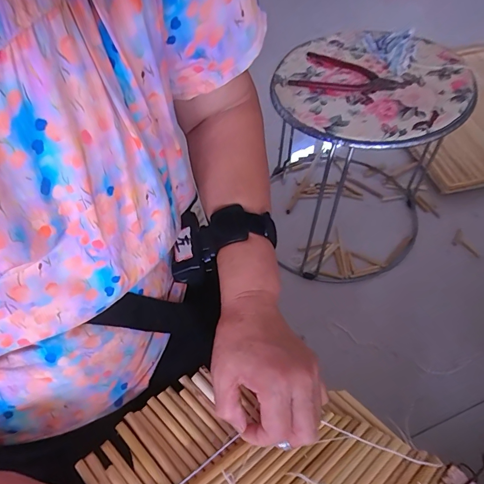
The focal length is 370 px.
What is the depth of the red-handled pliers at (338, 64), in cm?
57.2
